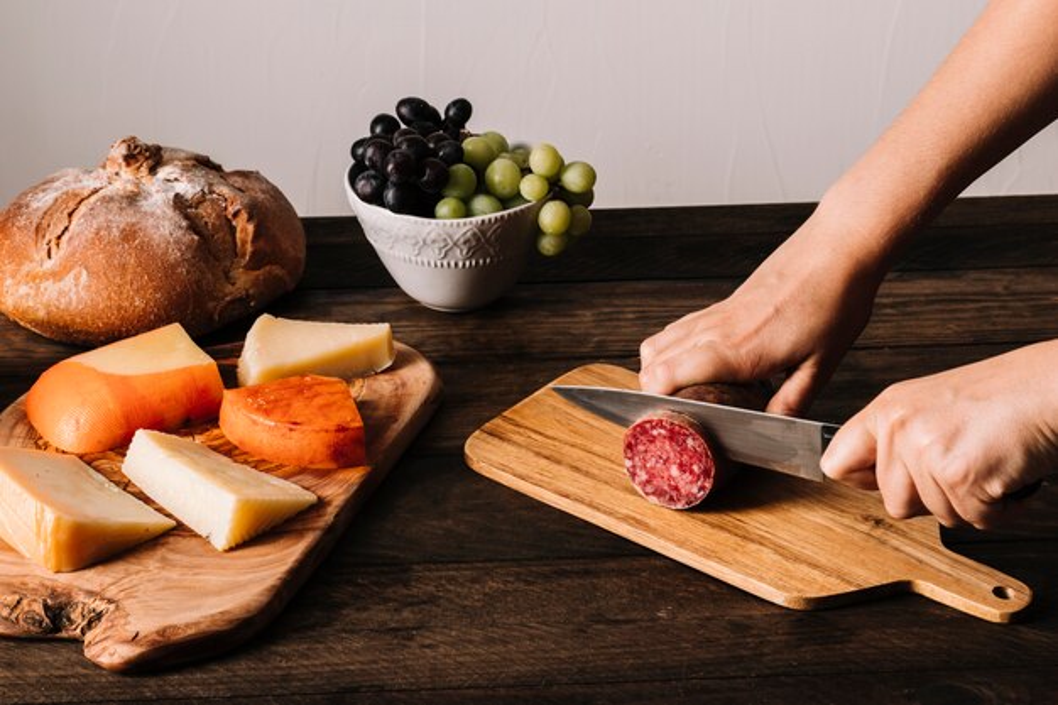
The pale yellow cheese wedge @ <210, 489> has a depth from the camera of 4 ft.
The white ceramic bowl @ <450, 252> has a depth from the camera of 5 ft.
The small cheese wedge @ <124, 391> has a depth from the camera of 4 ft.
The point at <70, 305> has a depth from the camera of 5 ft.
